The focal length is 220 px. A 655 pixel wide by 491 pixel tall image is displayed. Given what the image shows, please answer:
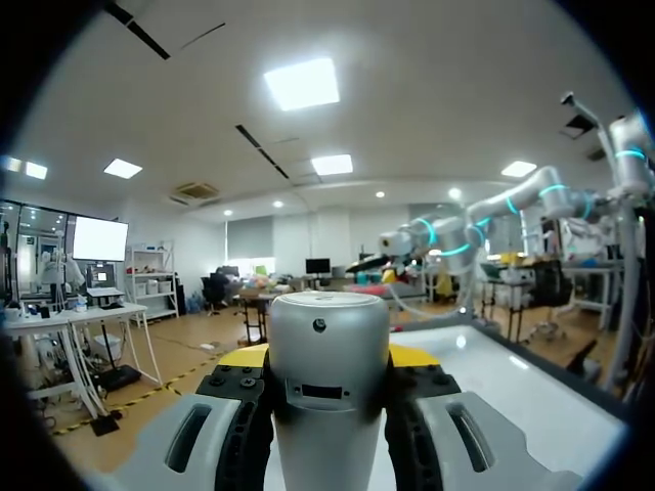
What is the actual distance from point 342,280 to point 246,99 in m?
4.151

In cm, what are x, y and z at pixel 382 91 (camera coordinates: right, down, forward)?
(49.4, -161.0, 167.8)

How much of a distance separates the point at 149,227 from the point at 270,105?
12.425 feet

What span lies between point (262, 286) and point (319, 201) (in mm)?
3005

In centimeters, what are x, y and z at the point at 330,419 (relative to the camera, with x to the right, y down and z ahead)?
(-0.1, 6.5, 6.6)

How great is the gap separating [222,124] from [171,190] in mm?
2323

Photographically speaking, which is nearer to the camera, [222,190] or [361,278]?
[361,278]

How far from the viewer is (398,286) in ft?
6.786

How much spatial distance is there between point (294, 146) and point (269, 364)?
3.056 metres

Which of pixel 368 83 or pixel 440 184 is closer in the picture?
pixel 368 83

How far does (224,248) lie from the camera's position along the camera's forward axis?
5.557m

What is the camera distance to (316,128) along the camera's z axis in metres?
2.319

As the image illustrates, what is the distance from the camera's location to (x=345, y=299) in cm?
8.7

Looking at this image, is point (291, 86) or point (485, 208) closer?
point (485, 208)

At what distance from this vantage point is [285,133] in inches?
92.43

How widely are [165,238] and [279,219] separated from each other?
2914 mm

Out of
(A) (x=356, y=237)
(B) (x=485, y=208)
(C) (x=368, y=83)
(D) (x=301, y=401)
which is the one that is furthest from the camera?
(A) (x=356, y=237)

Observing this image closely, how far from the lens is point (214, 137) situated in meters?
2.123

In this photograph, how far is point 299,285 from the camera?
4957 millimetres

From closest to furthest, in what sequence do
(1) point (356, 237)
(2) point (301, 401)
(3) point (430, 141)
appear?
(2) point (301, 401), (3) point (430, 141), (1) point (356, 237)

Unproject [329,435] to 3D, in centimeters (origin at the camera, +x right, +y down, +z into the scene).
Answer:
(-0.1, 7.4, 6.5)

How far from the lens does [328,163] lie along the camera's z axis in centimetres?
324.6

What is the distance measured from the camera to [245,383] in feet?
0.215
